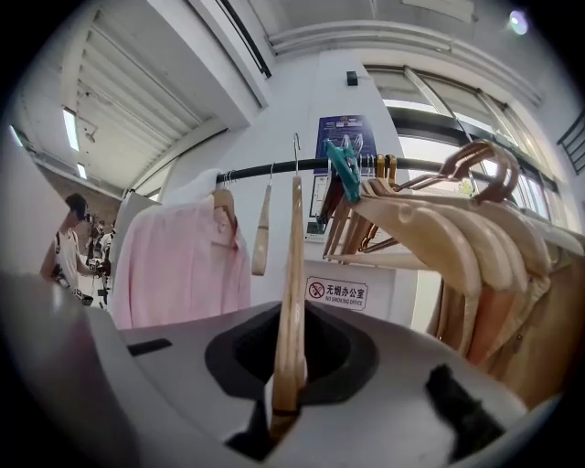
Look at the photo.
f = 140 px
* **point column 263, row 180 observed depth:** 74.9 cm
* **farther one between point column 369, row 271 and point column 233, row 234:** point column 369, row 271
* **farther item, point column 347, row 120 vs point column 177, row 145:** point column 177, row 145
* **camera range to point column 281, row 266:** 60.2 cm
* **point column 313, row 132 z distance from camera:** 72.4 cm
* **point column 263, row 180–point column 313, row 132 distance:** 42.1 cm
